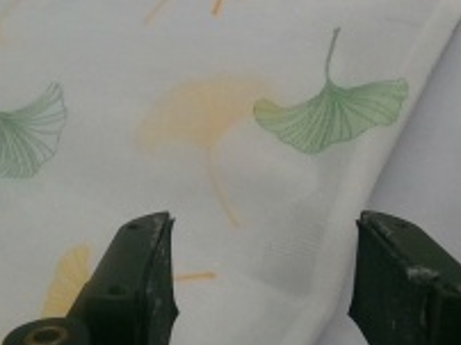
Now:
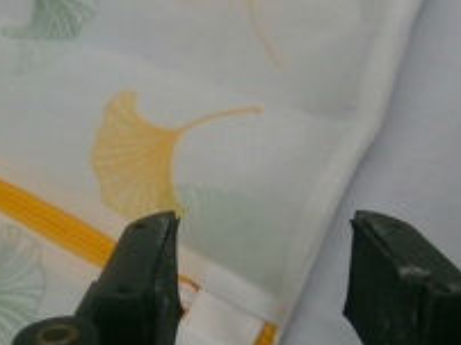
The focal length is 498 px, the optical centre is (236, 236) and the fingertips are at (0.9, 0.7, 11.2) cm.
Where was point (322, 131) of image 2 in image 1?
[277, 307]
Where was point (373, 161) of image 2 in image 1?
[328, 341]
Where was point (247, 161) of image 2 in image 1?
[199, 334]
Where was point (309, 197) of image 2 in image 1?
out of view
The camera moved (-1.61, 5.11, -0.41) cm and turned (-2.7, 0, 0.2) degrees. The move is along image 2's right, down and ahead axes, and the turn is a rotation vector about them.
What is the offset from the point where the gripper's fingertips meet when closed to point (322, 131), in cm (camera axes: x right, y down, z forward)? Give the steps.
Same point in image 1: (277, 307)
Lens distortion: small
With the camera's turn undone = (277, 307) rotated by (2.7, 0, -0.2) degrees = (277, 283)
Shift in y = 283 - 131 = 152 px
Pixels from centre = 283 - 236 = 47 px
Depth = (focal length * move down - pixels from centre * move ahead) / shift = (498 * 5.11 - 47 * (-0.41)) / 152 = (2544.78 - (-19.27)) / 152 = 2564.05 / 152 = 16.9 cm
Right of the camera = (x - centre x) * depth / focal length = (322 - 236) * 16.9 / 498 = 2.9 cm
Down from the camera = (y - centre y) * depth / focal length = (131 - 236) * 16.9 / 498 = -3.6 cm
From the fingertips = (right, down, depth) - fingertips = (2.9, -3.6, 16.9) - (0.9, 0.7, 11.2) = (2.0, -4.3, 5.7) cm
Between the fingers? no
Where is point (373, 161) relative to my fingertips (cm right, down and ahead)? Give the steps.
Same point in image 1: (328, 341)
Lens distortion: small
With the camera's turn undone = (328, 341) rotated by (2.7, 0, -0.2) degrees = (328, 316)
Shift in y = 316 - 161 = 155 px
Pixels from centre = 316 - 236 = 80 px
Depth = (focal length * move down - pixels from centre * move ahead) / shift = (498 * 5.11 - 80 * (-0.41)) / 155 = (2544.78 - (-32.8)) / 155 = 2577.58 / 155 = 16.6 cm
Right of the camera = (x - centre x) * depth / focal length = (373 - 236) * 16.6 / 498 = 4.6 cm
Down from the camera = (y - centre y) * depth / focal length = (161 - 236) * 16.6 / 498 = -2.5 cm
From the fingertips = (right, down, depth) - fingertips = (4.6, -2.5, 16.6) - (0.9, 0.7, 11.2) = (3.7, -3.2, 5.4) cm
Between the fingers? no
